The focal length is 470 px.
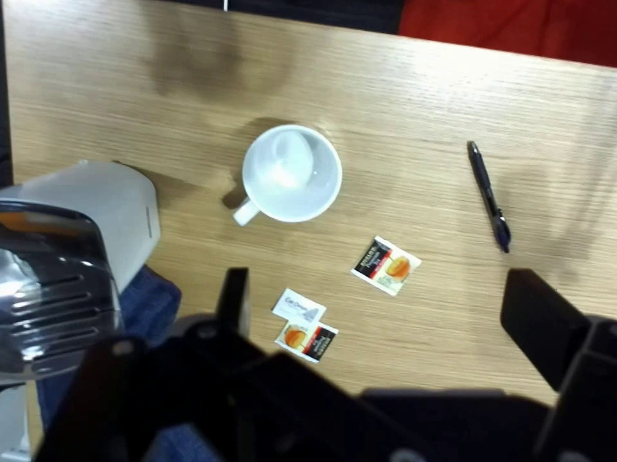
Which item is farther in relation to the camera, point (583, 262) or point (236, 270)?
point (583, 262)

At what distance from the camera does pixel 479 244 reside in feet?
1.864

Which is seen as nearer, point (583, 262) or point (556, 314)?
point (556, 314)

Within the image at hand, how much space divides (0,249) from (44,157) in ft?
0.870

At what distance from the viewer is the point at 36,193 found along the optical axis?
389 millimetres

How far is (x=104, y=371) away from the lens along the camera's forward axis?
97mm

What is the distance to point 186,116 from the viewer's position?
51.9 cm

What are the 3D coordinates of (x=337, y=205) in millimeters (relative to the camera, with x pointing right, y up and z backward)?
(34, 30, -552)

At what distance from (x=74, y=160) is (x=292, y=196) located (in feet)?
0.868

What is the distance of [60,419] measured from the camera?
8.4cm

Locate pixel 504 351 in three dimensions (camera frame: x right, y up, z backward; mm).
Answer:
(250, -155, -617)

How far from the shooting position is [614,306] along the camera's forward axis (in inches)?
23.37

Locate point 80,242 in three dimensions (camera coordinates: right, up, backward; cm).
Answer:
(-17.4, -0.9, -35.1)

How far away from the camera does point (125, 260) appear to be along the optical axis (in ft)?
1.408

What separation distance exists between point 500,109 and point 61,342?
47.2cm

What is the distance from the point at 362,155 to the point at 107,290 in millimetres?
307

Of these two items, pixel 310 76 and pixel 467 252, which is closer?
pixel 310 76

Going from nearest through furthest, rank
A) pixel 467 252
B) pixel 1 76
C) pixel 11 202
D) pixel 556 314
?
pixel 556 314 < pixel 11 202 < pixel 467 252 < pixel 1 76

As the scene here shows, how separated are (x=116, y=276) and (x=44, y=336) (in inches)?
3.11

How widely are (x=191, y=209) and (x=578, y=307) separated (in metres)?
0.487

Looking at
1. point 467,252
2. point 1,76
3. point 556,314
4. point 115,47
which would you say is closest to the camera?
point 556,314

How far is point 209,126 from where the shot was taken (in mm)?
523

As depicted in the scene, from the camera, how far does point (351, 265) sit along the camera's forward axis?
579mm
